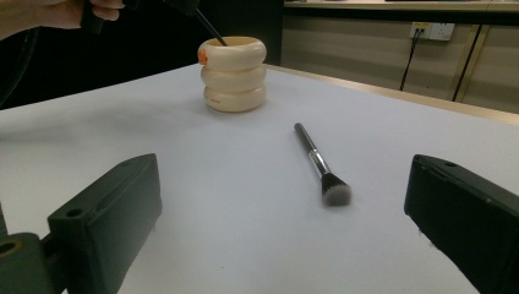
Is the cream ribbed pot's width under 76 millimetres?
No
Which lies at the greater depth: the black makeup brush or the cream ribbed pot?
The cream ribbed pot
